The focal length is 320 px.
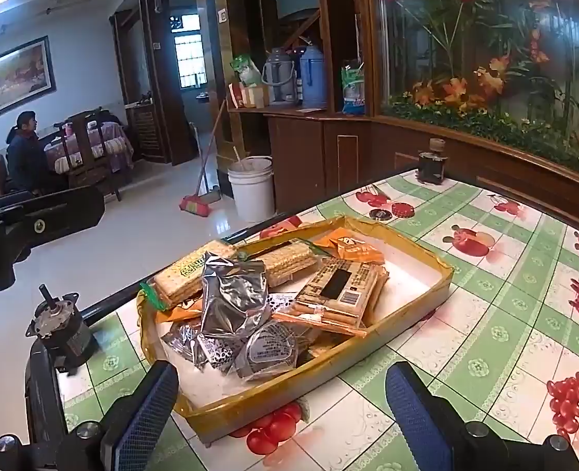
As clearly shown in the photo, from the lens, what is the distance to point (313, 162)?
1.584 m

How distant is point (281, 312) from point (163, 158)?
11.737 ft

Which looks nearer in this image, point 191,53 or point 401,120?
point 401,120

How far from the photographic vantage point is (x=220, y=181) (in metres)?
2.398

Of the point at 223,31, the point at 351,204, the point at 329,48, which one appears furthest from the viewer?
the point at 223,31

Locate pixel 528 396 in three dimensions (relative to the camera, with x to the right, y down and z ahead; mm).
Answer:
(224, 137, 203)

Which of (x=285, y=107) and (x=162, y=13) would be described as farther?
(x=162, y=13)

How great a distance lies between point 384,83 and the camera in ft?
4.476

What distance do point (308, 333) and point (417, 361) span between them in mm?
108

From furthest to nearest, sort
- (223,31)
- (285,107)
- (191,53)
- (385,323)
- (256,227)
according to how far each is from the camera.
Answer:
1. (191,53)
2. (223,31)
3. (285,107)
4. (256,227)
5. (385,323)

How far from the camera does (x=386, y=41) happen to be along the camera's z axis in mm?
1271

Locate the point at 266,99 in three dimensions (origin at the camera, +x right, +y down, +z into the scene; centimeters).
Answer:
(-12.7, -80.9, 176.3)

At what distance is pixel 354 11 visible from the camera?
1.381m

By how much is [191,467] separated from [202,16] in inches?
102.71

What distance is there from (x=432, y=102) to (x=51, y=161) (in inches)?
108.99

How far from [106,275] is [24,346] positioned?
25.00 inches

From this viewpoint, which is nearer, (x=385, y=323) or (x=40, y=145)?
(x=385, y=323)

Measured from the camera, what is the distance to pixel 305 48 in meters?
1.532

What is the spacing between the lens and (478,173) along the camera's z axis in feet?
3.712

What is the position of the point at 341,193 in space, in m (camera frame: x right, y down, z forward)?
(0.092, -0.074, 0.553)

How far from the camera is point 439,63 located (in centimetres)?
113.3

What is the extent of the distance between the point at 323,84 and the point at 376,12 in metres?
0.489

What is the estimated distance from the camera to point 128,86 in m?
3.642
